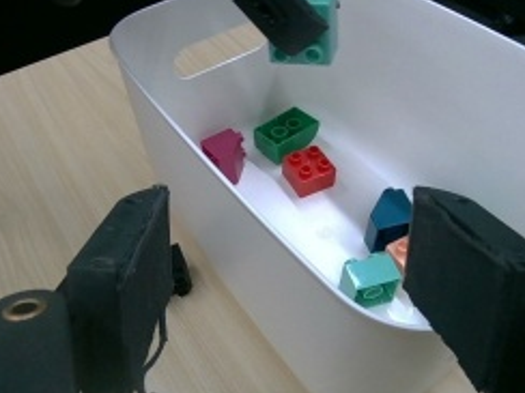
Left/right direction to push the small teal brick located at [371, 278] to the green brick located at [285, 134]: left.
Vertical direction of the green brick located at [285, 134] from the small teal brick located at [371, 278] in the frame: up
